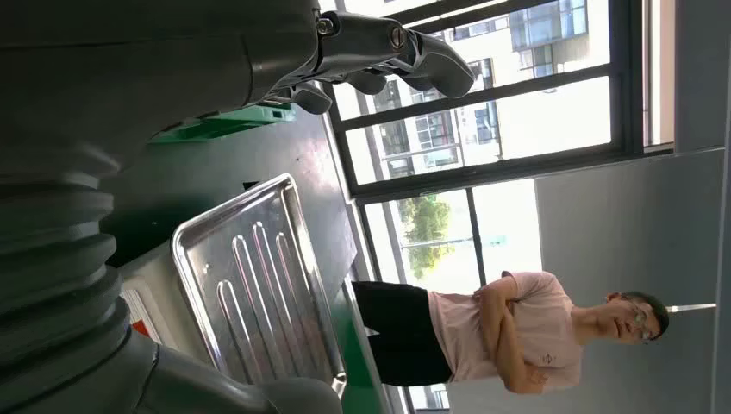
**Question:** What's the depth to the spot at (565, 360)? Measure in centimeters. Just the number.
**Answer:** 136.6

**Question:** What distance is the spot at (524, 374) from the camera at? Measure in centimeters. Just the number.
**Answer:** 138.0

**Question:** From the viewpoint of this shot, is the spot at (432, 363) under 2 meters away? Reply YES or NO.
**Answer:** YES

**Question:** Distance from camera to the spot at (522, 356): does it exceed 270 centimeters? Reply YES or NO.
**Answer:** NO

